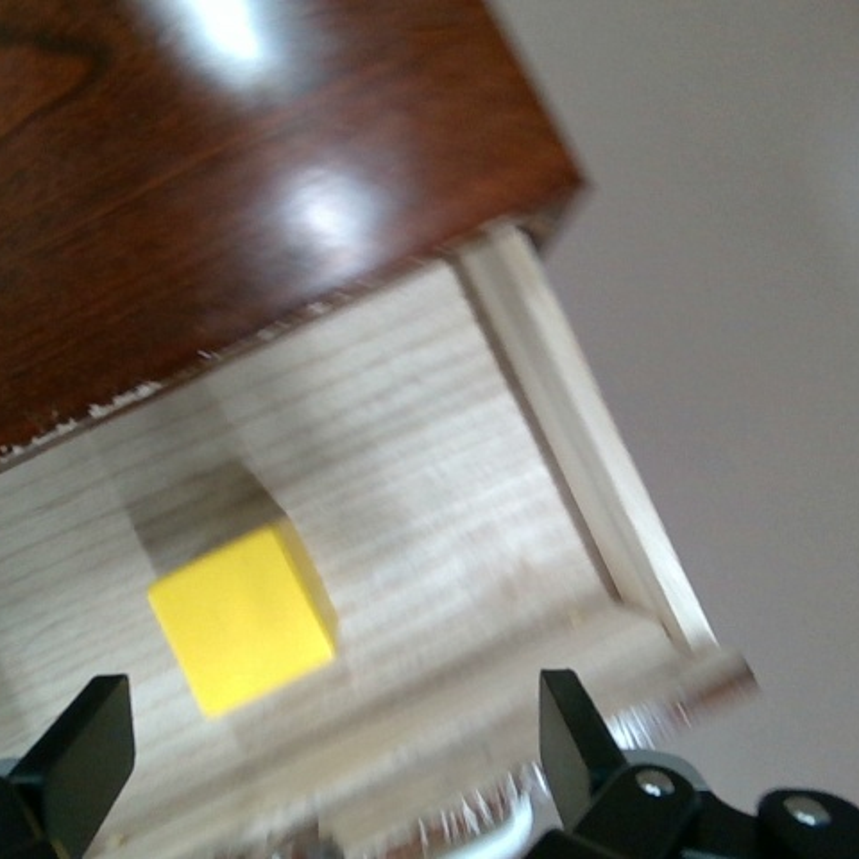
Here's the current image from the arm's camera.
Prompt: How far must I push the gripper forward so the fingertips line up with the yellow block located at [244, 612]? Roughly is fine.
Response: 6 cm from the fingertips.

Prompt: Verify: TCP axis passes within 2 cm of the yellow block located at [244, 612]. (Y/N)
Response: N

